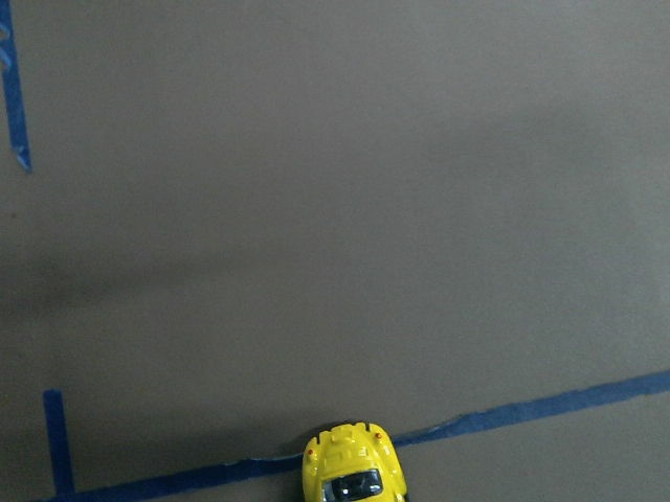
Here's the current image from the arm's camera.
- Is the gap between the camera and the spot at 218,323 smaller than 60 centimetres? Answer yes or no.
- Yes.
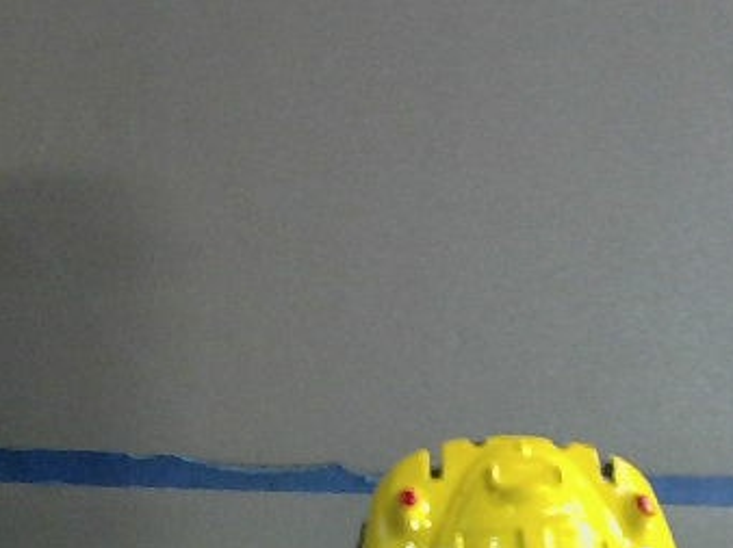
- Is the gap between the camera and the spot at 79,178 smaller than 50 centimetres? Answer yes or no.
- Yes.
